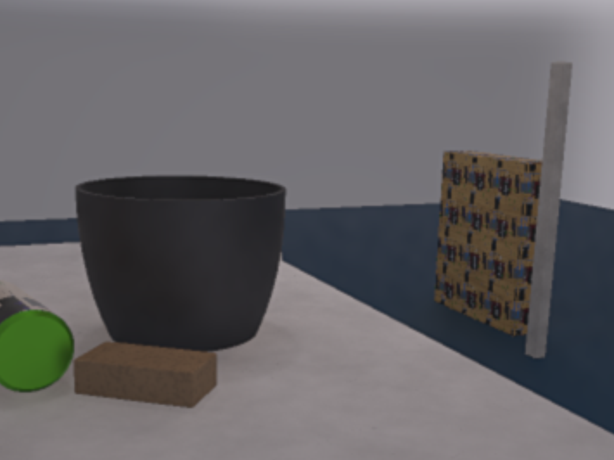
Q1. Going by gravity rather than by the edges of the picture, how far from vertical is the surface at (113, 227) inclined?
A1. 3°

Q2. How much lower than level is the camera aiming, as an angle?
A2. 10°

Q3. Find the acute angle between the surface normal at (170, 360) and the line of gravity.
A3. 0°

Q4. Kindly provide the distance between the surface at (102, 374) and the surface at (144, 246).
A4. 11.9 centimetres

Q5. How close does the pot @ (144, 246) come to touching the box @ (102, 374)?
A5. 4.8 centimetres

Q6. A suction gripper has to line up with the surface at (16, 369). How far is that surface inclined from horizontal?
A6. 90°

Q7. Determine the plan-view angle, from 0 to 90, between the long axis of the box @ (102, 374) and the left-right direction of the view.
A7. 15°

